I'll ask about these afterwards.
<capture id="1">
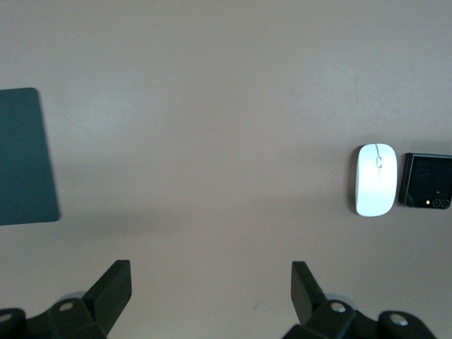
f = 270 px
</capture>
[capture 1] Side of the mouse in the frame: right.
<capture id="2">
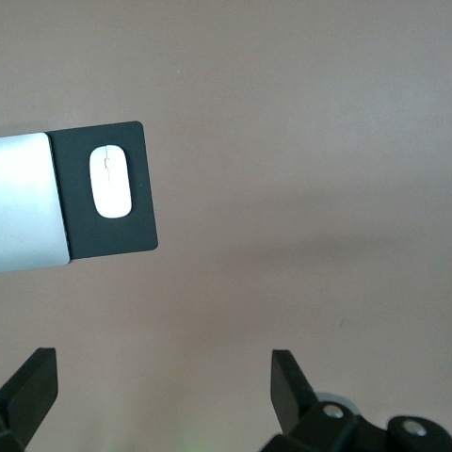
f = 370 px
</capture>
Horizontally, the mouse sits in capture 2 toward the left.
